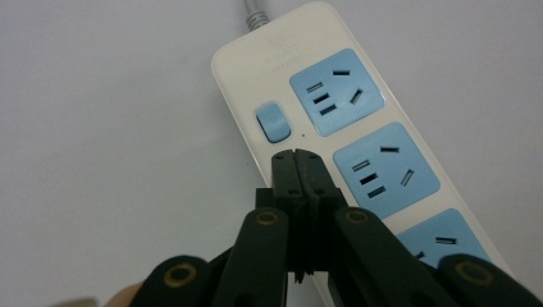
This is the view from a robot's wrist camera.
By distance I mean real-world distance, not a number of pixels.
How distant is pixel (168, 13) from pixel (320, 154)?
0.149 metres
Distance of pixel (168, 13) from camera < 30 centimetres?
yes
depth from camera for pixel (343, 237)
0.065 metres
